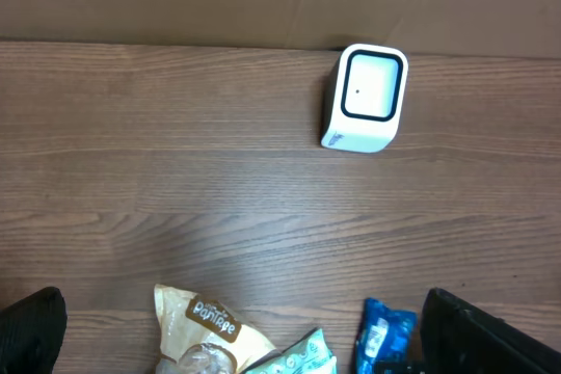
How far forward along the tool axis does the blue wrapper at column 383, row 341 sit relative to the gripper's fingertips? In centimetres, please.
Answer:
22.3 centimetres.
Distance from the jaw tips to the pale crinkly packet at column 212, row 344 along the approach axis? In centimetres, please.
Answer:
19.4 centimetres.
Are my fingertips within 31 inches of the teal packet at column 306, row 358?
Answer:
Yep.
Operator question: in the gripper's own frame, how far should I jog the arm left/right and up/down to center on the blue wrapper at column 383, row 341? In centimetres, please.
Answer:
18.2 centimetres right and 28.5 centimetres down.
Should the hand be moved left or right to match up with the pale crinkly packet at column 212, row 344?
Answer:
Left.
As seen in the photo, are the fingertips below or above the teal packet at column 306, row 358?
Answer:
Above.
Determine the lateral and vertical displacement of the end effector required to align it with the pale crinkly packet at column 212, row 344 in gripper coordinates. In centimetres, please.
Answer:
3.0 centimetres left and 25.4 centimetres down.
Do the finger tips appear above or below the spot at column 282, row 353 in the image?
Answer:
Above.
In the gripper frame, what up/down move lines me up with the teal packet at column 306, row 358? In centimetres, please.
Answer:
28.9 centimetres down.
